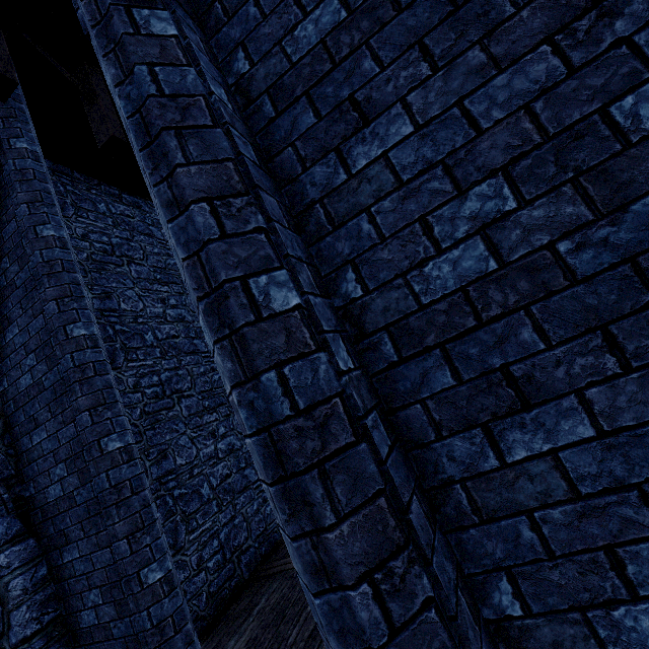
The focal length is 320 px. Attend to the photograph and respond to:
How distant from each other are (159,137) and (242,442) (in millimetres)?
7891

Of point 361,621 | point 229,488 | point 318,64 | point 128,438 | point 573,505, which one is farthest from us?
point 229,488

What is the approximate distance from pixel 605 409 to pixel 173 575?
14.8ft

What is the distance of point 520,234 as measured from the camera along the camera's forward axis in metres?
1.35

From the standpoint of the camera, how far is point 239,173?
1434 mm

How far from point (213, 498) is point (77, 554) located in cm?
304

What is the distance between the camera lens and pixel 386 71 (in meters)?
1.58

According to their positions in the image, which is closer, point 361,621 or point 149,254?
point 361,621

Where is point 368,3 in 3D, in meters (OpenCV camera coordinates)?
(0.22, -1.60, 1.62)

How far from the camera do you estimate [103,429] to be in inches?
152

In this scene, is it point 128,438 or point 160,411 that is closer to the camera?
point 128,438

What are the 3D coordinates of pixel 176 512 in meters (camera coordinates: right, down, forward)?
(-2.70, 3.45, 5.95)

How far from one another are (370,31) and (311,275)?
125 cm

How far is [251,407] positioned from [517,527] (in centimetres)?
120

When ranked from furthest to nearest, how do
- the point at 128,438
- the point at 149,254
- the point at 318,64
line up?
the point at 149,254
the point at 128,438
the point at 318,64

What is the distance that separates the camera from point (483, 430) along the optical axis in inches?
54.9

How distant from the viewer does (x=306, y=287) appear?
1.42 metres

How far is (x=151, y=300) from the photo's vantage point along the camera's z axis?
7.81 metres

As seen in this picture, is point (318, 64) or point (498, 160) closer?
point (498, 160)

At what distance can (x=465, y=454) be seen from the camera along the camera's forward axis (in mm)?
1418

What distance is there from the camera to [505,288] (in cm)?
137

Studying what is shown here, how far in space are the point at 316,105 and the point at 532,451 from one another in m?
1.94

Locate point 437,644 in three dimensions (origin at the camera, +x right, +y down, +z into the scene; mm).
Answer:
(369, 1045, 1060)
